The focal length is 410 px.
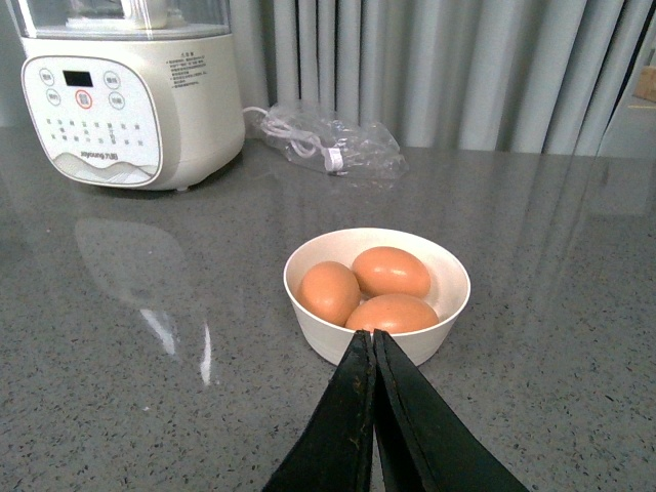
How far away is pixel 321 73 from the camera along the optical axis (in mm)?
622

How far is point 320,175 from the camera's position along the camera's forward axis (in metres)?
0.548

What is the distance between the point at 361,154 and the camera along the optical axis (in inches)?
21.00

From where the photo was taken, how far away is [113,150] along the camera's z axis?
0.427 meters

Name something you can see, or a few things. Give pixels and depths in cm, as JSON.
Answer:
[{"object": "white bowl", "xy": [451, 272], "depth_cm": 27.7}]

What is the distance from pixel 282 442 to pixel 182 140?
34.3 cm

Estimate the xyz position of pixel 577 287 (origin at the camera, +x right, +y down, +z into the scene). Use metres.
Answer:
(0.205, 0.030, 0.333)

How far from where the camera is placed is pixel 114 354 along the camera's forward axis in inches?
10.46

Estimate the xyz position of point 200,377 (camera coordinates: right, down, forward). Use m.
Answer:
(-0.079, 0.078, 0.249)

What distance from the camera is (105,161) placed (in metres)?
0.436

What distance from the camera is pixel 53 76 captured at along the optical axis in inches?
15.71

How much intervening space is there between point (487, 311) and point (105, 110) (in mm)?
404

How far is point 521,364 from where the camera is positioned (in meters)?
0.260

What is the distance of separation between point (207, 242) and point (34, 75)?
244 millimetres

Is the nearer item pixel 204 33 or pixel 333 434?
pixel 333 434

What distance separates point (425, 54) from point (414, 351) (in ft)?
1.692

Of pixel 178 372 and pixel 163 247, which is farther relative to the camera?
pixel 163 247

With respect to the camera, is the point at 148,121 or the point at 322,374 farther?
the point at 148,121
